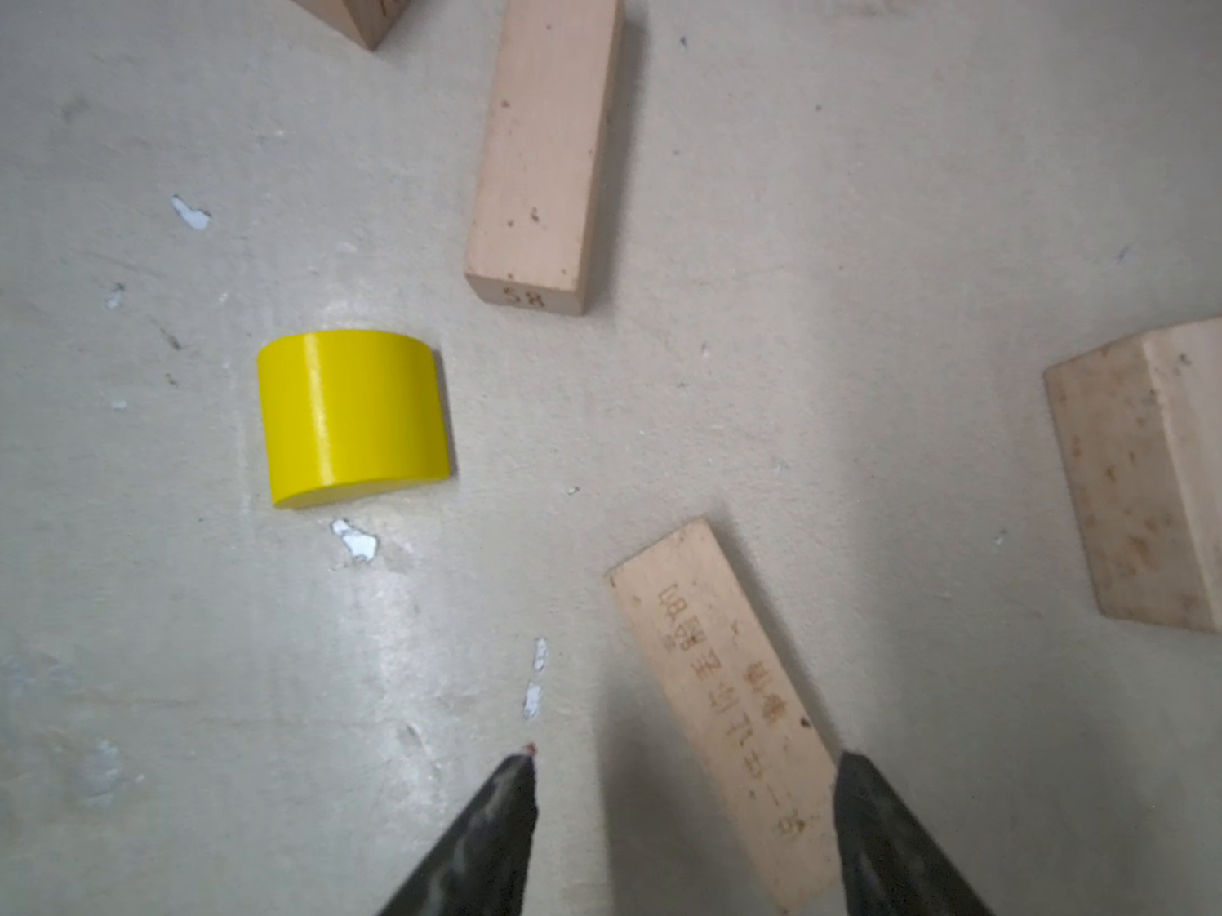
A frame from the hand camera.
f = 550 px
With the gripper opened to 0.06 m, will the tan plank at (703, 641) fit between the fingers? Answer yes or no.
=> Yes
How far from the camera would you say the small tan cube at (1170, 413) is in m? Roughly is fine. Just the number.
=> 0.11
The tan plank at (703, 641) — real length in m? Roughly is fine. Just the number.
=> 0.08
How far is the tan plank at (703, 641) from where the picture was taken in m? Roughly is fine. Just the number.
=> 0.12
